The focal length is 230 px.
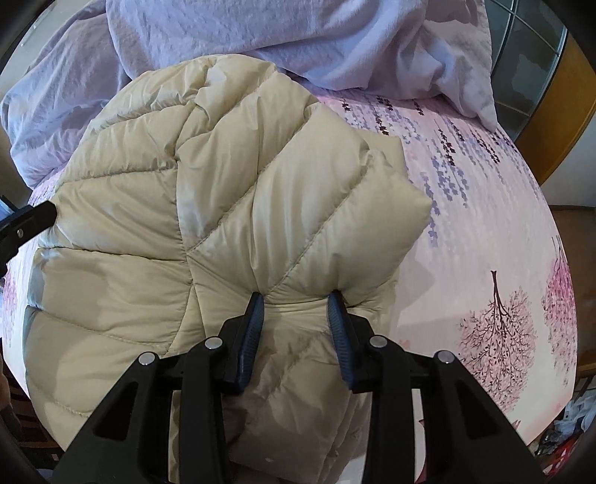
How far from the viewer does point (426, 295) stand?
0.523ft

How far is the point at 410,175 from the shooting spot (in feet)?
0.685

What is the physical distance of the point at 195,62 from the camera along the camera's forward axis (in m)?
0.106

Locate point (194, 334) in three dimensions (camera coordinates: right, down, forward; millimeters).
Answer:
(-53, 48, 103)

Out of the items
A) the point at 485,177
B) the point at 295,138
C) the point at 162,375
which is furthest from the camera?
the point at 485,177

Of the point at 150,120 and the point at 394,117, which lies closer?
the point at 150,120

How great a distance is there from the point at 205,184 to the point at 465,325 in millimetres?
211

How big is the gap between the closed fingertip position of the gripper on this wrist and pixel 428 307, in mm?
106

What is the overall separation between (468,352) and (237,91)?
24.5 cm

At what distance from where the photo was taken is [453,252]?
0.565 ft

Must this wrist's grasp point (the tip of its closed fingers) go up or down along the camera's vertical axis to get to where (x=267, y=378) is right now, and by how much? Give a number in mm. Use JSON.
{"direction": "down", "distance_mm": 29}

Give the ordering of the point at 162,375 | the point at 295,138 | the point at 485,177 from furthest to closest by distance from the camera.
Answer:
1. the point at 485,177
2. the point at 295,138
3. the point at 162,375

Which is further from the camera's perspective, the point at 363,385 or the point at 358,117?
the point at 358,117

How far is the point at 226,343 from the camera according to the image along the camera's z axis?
0.077 m

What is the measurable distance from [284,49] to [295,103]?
20.9 centimetres

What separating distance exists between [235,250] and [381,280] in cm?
7.3

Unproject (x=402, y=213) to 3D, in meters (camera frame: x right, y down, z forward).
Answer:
(0.044, -0.012, 0.089)

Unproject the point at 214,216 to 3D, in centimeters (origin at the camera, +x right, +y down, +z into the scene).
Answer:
(-3.8, -1.2, 10.1)

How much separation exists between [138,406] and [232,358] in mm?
38

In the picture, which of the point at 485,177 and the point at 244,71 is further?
the point at 485,177

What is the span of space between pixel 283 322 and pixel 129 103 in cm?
18.2

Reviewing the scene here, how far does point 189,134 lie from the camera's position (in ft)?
0.321

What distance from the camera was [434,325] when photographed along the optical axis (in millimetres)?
149

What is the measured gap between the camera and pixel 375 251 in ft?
0.313

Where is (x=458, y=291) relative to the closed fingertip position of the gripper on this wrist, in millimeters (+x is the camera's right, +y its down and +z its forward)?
(136, 5, 28)

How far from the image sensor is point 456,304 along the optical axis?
0.153 m

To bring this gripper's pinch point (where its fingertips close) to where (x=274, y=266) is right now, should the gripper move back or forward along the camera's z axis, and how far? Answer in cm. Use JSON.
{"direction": "back", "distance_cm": 2.3}
